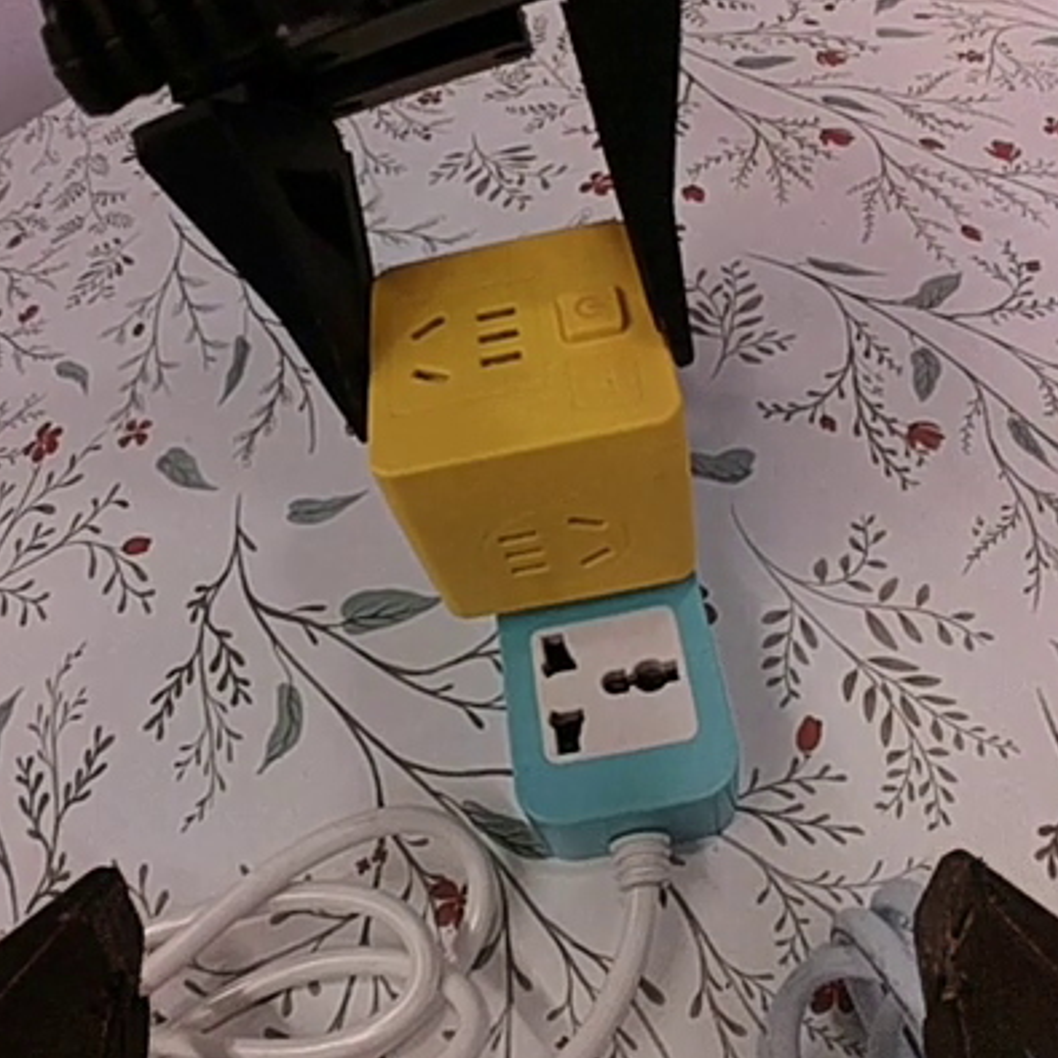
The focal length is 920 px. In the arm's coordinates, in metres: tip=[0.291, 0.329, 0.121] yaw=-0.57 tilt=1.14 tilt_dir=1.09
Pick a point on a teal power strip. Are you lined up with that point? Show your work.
Teal power strip: at (625, 743)
Going straight down, the gripper lands at: (617, 1005)
Gap right in the image ~ 0.006 m
Gap up in the image ~ 0.055 m
Image right, in the arm's axes = (cos(yaw), sin(yaw)) = (cos(-0.57), sin(-0.57)) = (0.842, -0.540)
Image up, in the arm's axes = (-sin(yaw), cos(yaw)) = (0.540, 0.842)
Move = gap right * image right + gap up * image up = 0.006 * (0.842, -0.540) + 0.055 * (0.540, 0.842) = (0.035, 0.043) m
Goal = tip + move = (0.291, 0.329) + (0.035, 0.043) = (0.326, 0.372) m
Distance to move = sqrt(0.035**2 + 0.043**2) = 0.055 m
Lined up (within 0.02 m)? 0.055 >= 0.02, so no
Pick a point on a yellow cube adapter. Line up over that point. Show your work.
Yellow cube adapter: at (529, 421)
Going straight down, the gripper lands at: (617, 1005)
Gap right in the image ~ -0.002 m
Gap up in the image ~ 0.092 m
Image right, in the arm's axes = (cos(yaw), sin(yaw)) = (cos(-0.57), sin(-0.57)) = (0.842, -0.540)
Image up, in the arm's axes = (-sin(yaw), cos(yaw)) = (0.540, 0.842)
Move = gap right * image right + gap up * image up = -0.002 * (0.842, -0.540) + 0.092 * (0.540, 0.842) = (0.048, 0.079) m
Goal = tip + move = (0.291, 0.329) + (0.048, 0.079) = (0.339, 0.408) m
Distance to move = sqrt(0.048**2 + 0.079**2) = 0.092 m
Already lined up (within 0.02 m)? 0.092 >= 0.02, so no
